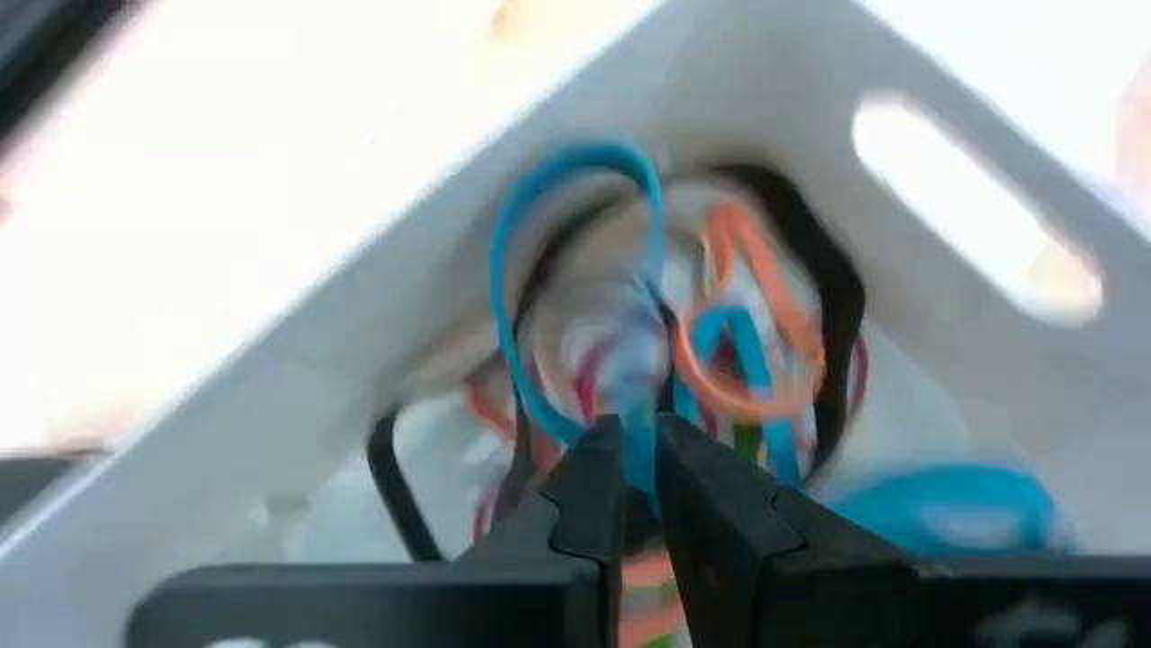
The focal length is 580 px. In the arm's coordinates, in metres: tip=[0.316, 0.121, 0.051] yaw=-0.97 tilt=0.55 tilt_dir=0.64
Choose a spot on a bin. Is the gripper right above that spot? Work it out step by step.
Bin: at (729, 78)
Where the gripper would land: (621, 436)
Gap right in the image ~ 0.024 m
Gap up in the image ~ 0.079 m
Image right, in the arm's axes = (cos(yaw), sin(yaw)) = (cos(-0.97), sin(-0.97)) = (0.565, -0.825)
Image up, in the arm's axes = (-sin(yaw), cos(yaw)) = (0.825, 0.565)
Move = gap right * image right + gap up * image up = 0.024 * (0.565, -0.825) + 0.079 * (0.825, 0.565) = (0.079, 0.025) m
Target = tip + move = (0.316, 0.121) + (0.079, 0.025) = (0.395, 0.146) m
Length of the move = sqrt(0.079**2 + 0.025**2) = 0.083 m
Lined up (within 0.02 m)? 0.083 >= 0.02, so no
